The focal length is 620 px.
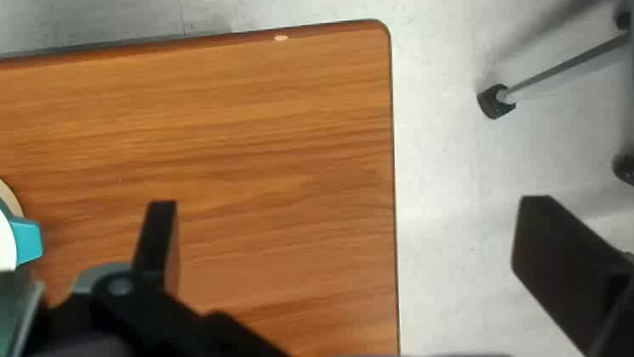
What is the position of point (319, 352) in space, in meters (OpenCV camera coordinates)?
(0.001, 0.166, 0.605)

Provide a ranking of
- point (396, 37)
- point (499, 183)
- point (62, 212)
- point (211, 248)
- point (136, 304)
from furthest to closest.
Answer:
point (499, 183) > point (396, 37) > point (211, 248) > point (62, 212) > point (136, 304)

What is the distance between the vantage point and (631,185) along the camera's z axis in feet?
4.95

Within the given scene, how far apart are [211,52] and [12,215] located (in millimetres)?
201

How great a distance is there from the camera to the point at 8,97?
0.47 m

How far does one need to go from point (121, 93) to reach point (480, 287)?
3.984ft

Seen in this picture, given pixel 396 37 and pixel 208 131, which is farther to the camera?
pixel 396 37

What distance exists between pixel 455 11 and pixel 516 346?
83.1 cm

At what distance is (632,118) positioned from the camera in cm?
148.1

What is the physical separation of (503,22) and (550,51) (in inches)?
5.03

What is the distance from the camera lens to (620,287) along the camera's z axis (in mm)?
130

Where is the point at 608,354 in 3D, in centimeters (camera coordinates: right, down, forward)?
(4.1, 2.5, 9.5)

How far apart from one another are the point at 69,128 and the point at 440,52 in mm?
989

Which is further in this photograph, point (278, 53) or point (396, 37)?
point (396, 37)

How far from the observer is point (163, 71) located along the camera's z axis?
1.617ft

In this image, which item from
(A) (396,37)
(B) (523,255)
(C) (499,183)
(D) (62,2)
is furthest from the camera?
(C) (499,183)

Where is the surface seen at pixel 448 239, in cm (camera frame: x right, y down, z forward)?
(29.5, 13.8, 147.0)

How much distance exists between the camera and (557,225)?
149mm

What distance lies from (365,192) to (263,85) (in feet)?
0.45

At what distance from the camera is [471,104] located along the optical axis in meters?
1.39

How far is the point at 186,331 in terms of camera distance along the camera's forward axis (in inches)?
3.66

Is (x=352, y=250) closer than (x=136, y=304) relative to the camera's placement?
No

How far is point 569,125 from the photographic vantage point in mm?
1454
